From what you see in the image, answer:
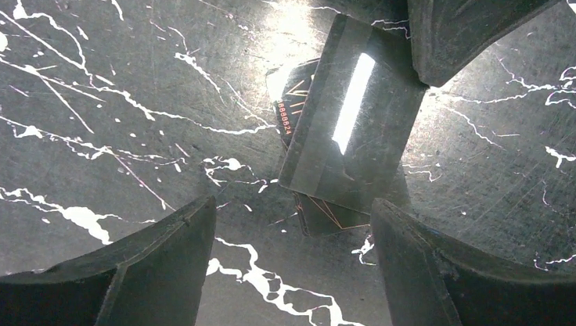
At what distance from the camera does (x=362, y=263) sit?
0.177 metres

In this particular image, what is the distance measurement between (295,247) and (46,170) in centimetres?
13.6

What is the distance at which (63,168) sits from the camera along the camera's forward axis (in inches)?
6.98

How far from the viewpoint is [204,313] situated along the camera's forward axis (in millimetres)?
185

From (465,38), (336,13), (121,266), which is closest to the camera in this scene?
(121,266)

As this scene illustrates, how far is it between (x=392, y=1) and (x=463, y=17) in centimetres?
4.5

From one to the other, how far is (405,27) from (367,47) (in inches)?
0.80

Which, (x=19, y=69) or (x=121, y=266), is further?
(x=19, y=69)

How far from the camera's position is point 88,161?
0.578 ft

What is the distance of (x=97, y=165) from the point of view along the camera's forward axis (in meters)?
0.176

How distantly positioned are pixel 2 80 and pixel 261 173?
0.454ft

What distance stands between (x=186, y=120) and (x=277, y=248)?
0.081 meters

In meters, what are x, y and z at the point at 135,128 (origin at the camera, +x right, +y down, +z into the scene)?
(-0.077, -0.017, 0.173)

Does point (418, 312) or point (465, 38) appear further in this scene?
point (465, 38)

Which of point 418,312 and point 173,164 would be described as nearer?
point 418,312

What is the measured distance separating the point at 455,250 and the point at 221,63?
131mm

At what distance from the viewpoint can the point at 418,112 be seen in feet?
0.540

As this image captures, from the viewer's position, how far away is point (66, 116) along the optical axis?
17.3 cm

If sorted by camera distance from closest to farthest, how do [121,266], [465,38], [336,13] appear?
[121,266], [465,38], [336,13]

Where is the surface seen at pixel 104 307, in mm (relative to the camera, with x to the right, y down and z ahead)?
(-36, 28, 66)

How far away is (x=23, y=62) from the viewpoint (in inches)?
6.72

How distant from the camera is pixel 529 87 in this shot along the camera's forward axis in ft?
0.526

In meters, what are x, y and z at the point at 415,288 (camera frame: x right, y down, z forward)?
(0.036, 0.035, 0.094)
